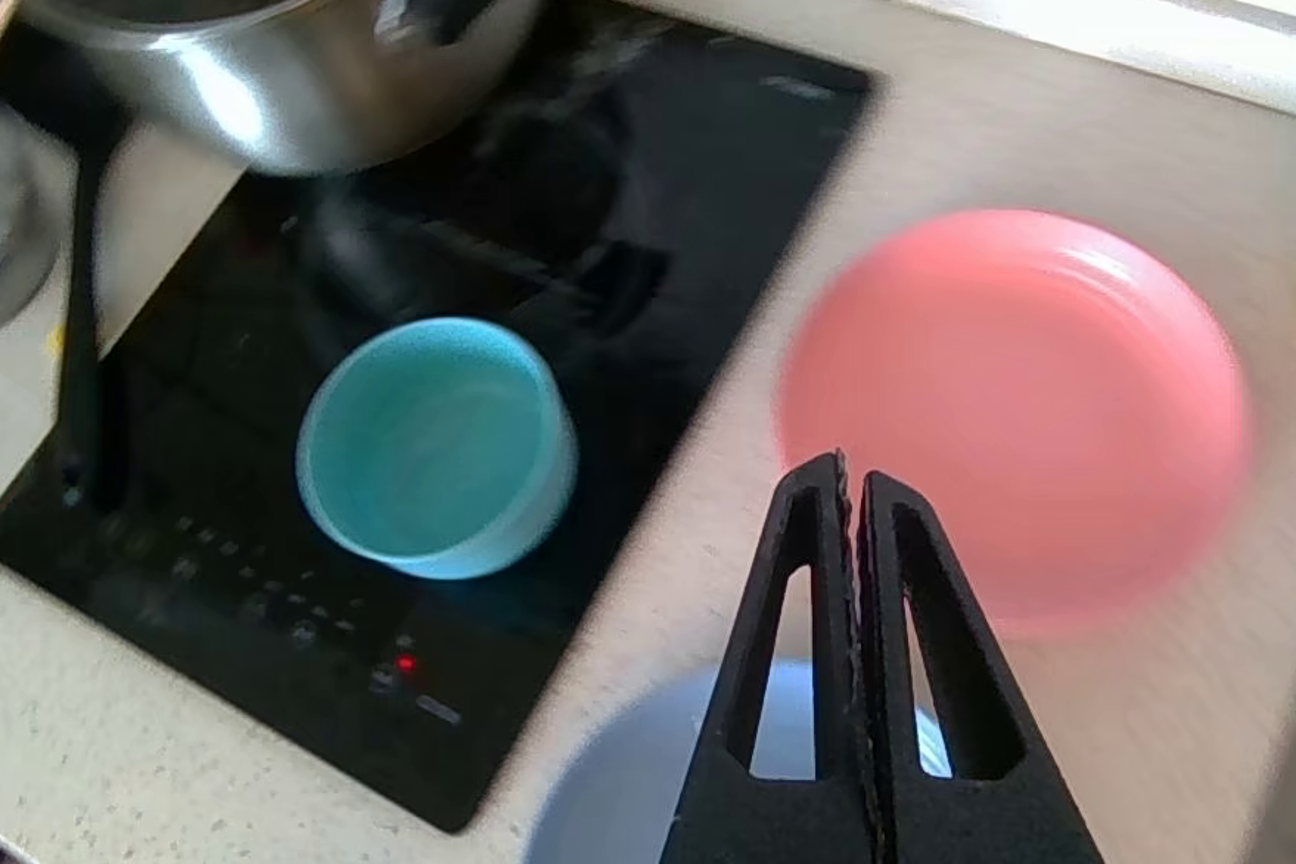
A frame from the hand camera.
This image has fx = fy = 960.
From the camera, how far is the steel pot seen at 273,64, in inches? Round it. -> Somewhere near 17 in.
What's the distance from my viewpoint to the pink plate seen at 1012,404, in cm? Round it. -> It's 45 cm away.
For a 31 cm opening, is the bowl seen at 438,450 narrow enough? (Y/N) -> Y.
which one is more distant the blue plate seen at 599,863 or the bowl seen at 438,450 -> My answer is the bowl.
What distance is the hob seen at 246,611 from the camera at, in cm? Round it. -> I'd estimate 46 cm.
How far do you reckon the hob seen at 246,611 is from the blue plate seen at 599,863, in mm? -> approx 219 mm
